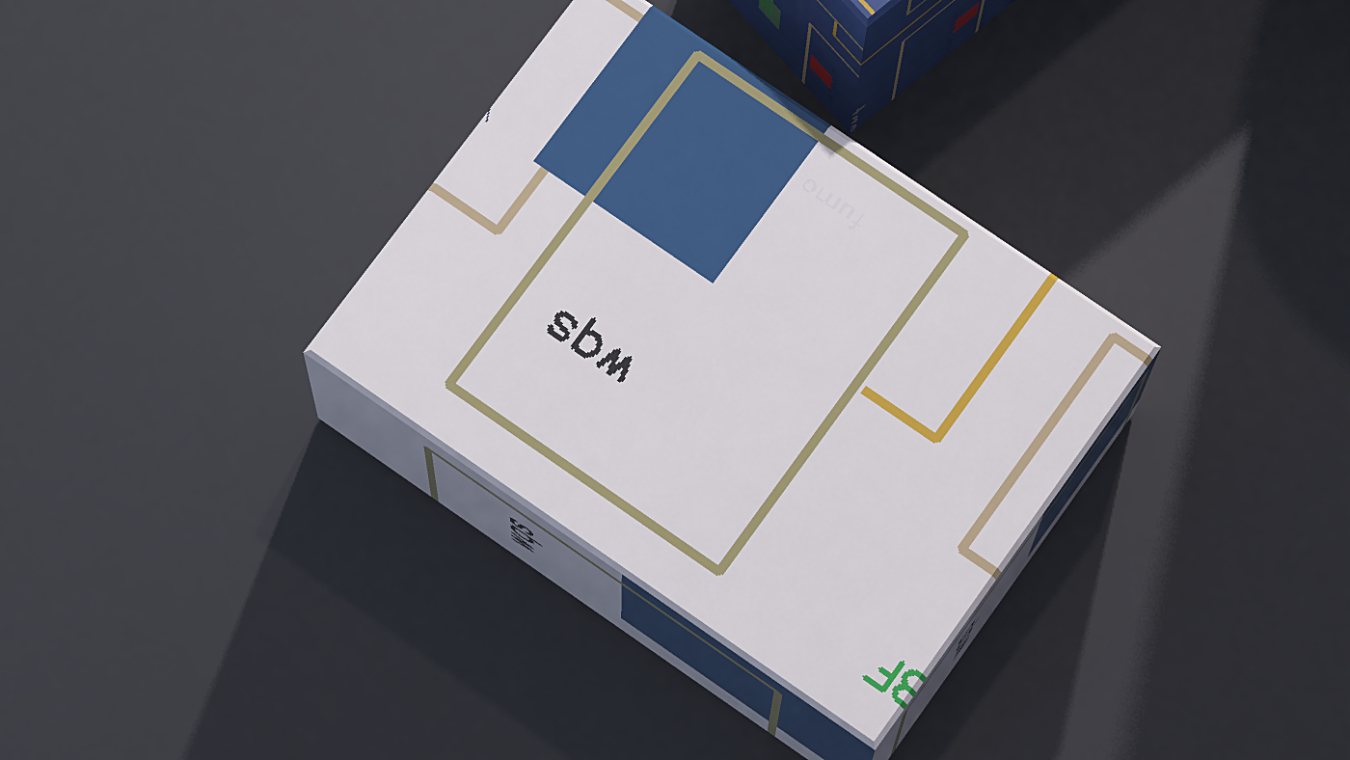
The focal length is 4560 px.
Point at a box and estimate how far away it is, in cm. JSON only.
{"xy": [728, 378], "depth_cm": 66.5}
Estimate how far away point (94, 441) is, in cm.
69.9
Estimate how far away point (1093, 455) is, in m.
0.681
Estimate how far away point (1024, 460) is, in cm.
66.2
